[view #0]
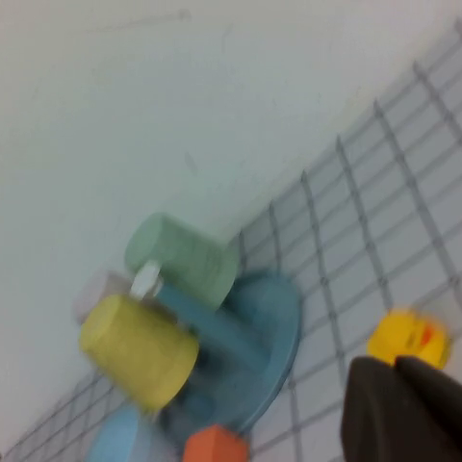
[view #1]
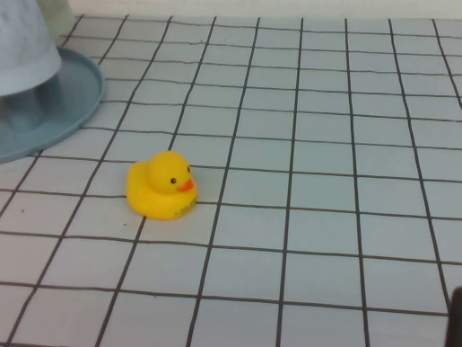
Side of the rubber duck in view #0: right.
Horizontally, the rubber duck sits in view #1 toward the left.
